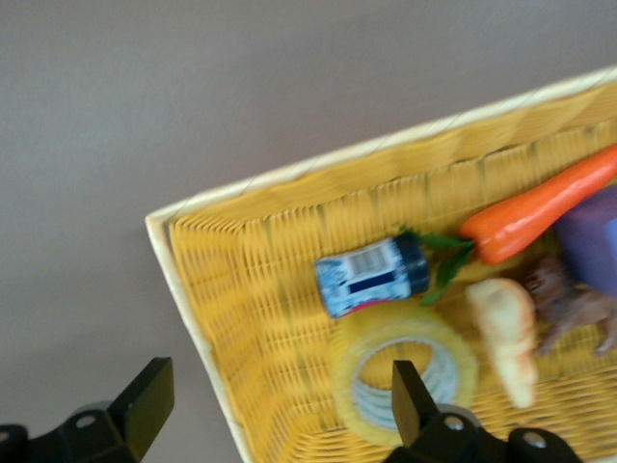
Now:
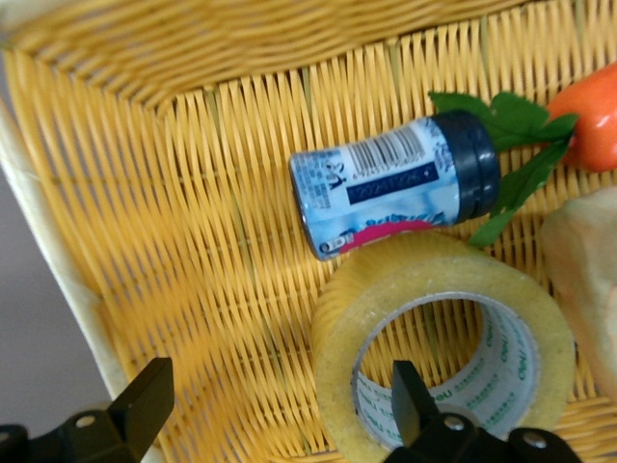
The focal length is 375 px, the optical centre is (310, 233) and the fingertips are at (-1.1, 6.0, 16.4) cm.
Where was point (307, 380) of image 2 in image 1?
[324, 384]
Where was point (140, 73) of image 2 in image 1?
[228, 219]
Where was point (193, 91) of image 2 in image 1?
[254, 218]
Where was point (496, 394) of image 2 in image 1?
[437, 391]
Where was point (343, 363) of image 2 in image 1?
[347, 377]
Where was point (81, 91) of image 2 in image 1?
[200, 234]
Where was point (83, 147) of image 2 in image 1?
[201, 263]
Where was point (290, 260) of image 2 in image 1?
[313, 312]
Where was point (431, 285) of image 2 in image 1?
[396, 334]
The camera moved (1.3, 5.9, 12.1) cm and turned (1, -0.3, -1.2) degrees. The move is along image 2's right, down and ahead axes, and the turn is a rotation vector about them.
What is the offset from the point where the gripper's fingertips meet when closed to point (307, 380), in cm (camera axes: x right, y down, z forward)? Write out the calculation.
Match in image 1: (324, 384)
Lens distortion: small
Without the rotation = (324, 384) rotated by (-1, 0.3, 1.2) degrees = (323, 392)
Parallax in x = 323 − 307 = 16 px
Pixels from centre = 323 − 310 = 13 px
Depth = (focal length × move right − pixels from centre × move ahead) / parallax = (375 × 1.3 − 13 × 12.1) / 16 = (487.5 − 157.3) / 16 = 330.2 / 16 = 20.6 cm
Right of the camera = (x − centre x) × depth / focal length = (307 − 310) × 20.6 / 375 = -0.2 cm
Down from the camera = (y − centre y) × depth / focal length = (380 − 233) × 20.6 / 375 = 8.1 cm
Offset = (right, down, depth) − fingertips = (-0.2, 8.1, 20.6) − (-1.1, 6.0, 16.4) = (0.9, 2.1, 4.2) cm
Is that point where the fingertips would close? no
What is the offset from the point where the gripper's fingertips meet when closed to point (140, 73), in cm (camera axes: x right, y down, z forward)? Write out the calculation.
Match in image 1: (228, 219)
Lens distortion: small
Without the rotation = (228, 219) rotated by (-1, 0.3, 1.2) degrees = (230, 224)
Parallax in y = 224 − 73 = 151 px
Pixels from centre = 224 − 233 = -9 px
Depth = (focal length × move down − pixels from centre × move ahead) / parallax = (375 × 5.9 − (-9) × 12.1) / 151 = (2212.5 − (-108.9)) / 151 = 2321.4 / 151 = 15.4 cm
Right of the camera = (x − centre x) × depth / focal length = (140 − 310) × 15.4 / 375 = -7.0 cm
Down from the camera = (y − centre y) × depth / focal length = (73 − 233) × 15.4 / 375 = -6.6 cm
Offset = (right, down, depth) − fingertips = (-7.0, -6.6, 15.4) − (-1.1, 6.0, 16.4) = (-5.9, -12.6, -1.0) cm
Is that point where the fingertips would close? no
